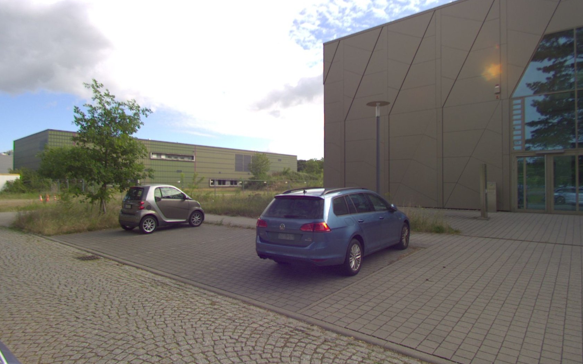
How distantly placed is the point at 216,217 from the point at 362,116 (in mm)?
10289

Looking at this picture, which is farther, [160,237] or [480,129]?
[480,129]

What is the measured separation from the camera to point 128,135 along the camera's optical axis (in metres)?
14.2

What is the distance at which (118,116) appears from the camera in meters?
14.0

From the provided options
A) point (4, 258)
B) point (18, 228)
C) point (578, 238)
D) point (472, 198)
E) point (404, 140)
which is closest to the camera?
point (4, 258)

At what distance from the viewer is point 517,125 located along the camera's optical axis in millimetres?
15722

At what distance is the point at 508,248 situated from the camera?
811cm

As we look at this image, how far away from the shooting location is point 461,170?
1703 cm

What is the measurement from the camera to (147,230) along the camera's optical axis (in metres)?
11.1

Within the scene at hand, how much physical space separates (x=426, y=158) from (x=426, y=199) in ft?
6.53

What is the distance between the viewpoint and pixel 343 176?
20916mm

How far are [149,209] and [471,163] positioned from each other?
14.3m

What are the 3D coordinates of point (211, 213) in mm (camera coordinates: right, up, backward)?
(-3960, -1488, -16934)

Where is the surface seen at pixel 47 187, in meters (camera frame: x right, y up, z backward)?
(-31.13, -0.64, -42.76)

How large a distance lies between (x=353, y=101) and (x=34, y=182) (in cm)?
4175

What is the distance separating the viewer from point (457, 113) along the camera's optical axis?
674 inches

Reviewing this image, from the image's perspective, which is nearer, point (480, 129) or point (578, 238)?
point (578, 238)

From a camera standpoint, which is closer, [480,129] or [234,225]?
[234,225]

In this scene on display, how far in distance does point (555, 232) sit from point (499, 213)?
4.93 metres

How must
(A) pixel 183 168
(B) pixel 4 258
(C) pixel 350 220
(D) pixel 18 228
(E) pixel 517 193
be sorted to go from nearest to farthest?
(C) pixel 350 220, (B) pixel 4 258, (D) pixel 18 228, (E) pixel 517 193, (A) pixel 183 168

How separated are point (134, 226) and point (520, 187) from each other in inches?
618

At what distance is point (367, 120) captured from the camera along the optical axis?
20.1 metres

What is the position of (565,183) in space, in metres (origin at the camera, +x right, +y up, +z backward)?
(11.02, -0.04, -14.69)
